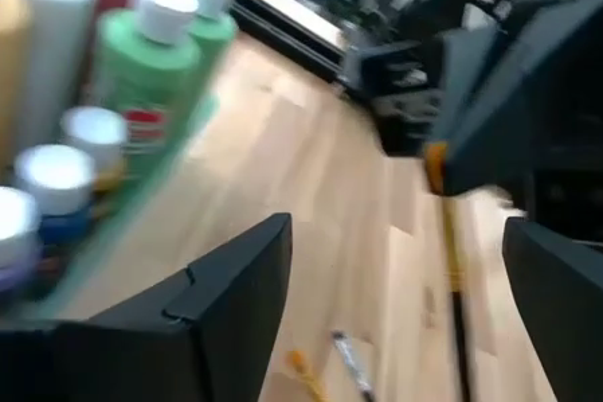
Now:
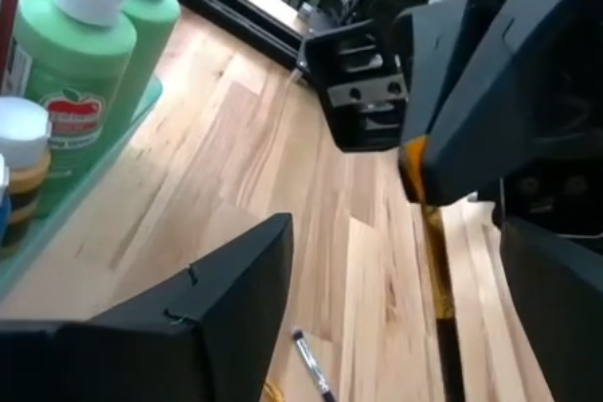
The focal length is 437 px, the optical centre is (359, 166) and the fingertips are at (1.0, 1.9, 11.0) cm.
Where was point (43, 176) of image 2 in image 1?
[118, 177]
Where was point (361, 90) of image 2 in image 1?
[405, 103]
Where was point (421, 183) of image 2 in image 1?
[440, 179]
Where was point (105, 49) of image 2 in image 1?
[172, 64]
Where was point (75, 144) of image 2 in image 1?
[144, 150]
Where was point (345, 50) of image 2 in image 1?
[391, 65]
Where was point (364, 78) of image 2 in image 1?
[408, 91]
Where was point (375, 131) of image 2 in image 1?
[415, 139]
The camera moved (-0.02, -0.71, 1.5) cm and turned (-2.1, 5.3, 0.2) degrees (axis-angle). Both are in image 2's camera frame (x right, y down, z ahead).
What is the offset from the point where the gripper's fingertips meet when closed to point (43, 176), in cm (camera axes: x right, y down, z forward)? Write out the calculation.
Match in image 1: (118, 177)
Lens distortion: small, but the shift is too small to rely on once the turn is undone
Depth ≈ 21.7 cm
Right of the camera ≈ -15.9 cm
Down from the camera ≈ 0.5 cm
Offset = (right, down, depth) − fingertips = (-15.9, 0.5, 21.7) − (1.0, 1.9, 11.0) = (-16.9, -1.4, 10.7) cm
If I closed now, would that point be between the fingertips? no
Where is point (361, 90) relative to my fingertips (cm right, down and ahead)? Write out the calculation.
Match in image 1: (405, 103)
Lens distortion: small
With the camera's turn undone = (405, 103) rotated by (2.1, -5.3, -0.2) degrees = (364, 87)
Parallax in x = 364 − 361 = 3 px, too small to triangulate
Depth ≈ 18.8 cm
Right of the camera = (x − centre x) × depth / focal length = (361 − 359) × 18.8 / 437 = 0.1 cm
Down from the camera = (y − centre y) × depth / focal length = (90 − 166) × 18.8 / 437 = -3.3 cm
Offset = (right, down, depth) − fingertips = (0.1, -3.3, 18.8) − (1.0, 1.9, 11.0) = (-0.9, -5.2, 7.8) cm
If I closed now, would that point be between the fingertips? no
